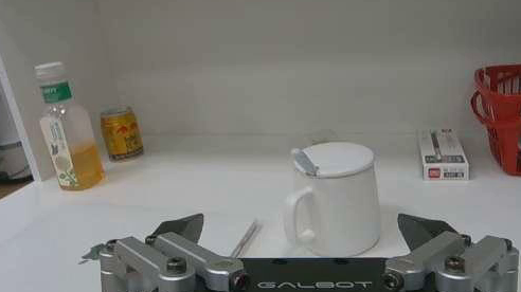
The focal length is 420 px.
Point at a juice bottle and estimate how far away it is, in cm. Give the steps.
Pixel: (65, 121)
Opposite edges: (49, 63), (83, 189)
Size in pixels = sqrt((83 - 49)^2 + (189 - 63)^2) = 131 px
Real size: about 20.2 cm
Depth = focal length * real size / size in pixels = 420 * 20.2 / 131 = 64.8 cm
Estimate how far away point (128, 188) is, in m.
0.66
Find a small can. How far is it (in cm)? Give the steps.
Pixel: (122, 135)
Opposite edges: (115, 109), (127, 158)
Size in pixels = sqrt((127 - 115)^2 + (158 - 109)^2) = 50 px
Real size: about 9.4 cm
Depth = focal length * real size / size in pixels = 420 * 9.4 / 50 = 79.0 cm
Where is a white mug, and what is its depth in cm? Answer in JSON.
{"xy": [336, 184], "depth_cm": 39.9}
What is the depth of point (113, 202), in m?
0.61
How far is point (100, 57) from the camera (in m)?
0.86
